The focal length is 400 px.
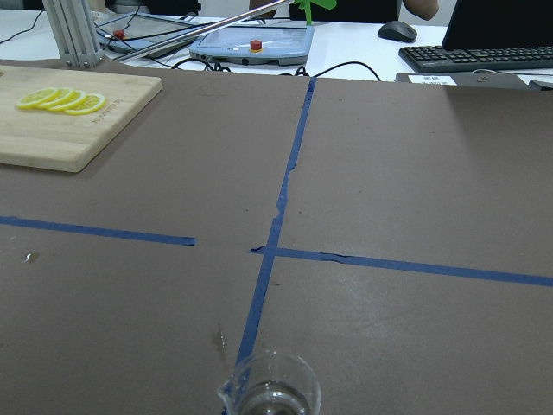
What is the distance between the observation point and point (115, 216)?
401 mm

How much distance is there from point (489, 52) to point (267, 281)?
37.48 inches

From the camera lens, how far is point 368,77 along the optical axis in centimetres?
92.0

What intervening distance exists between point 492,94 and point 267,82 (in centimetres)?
35.2

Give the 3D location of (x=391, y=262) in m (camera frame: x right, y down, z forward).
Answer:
(0.101, 0.050, 0.354)

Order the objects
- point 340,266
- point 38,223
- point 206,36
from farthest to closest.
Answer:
point 206,36, point 38,223, point 340,266

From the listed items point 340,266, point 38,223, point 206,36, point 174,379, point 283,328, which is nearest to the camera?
point 174,379

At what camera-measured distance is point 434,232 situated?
383 millimetres

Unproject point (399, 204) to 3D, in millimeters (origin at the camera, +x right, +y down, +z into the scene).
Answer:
(127, -2, 415)

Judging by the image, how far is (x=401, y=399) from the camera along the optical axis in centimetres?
26.2

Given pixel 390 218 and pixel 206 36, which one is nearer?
pixel 390 218

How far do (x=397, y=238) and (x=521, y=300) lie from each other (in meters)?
0.11

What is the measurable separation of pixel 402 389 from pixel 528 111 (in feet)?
1.60

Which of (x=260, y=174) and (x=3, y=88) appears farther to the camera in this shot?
(x=3, y=88)

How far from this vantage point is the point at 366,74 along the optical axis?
93.3 centimetres

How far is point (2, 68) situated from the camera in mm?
651

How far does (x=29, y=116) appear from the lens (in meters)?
0.53

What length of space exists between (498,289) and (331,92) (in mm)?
394

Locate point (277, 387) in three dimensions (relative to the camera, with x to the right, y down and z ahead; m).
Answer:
(0.000, 0.122, 0.269)

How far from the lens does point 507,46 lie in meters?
0.67

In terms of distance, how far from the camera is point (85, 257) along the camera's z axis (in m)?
0.36

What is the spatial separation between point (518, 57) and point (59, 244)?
106.0 cm

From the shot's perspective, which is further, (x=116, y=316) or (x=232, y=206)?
(x=232, y=206)
